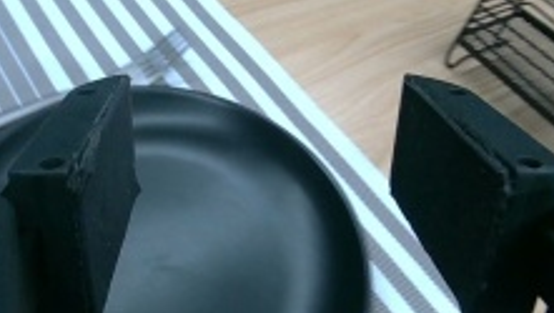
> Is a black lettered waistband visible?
no
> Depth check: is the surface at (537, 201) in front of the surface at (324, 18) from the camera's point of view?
yes
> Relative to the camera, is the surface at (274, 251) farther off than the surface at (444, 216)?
yes
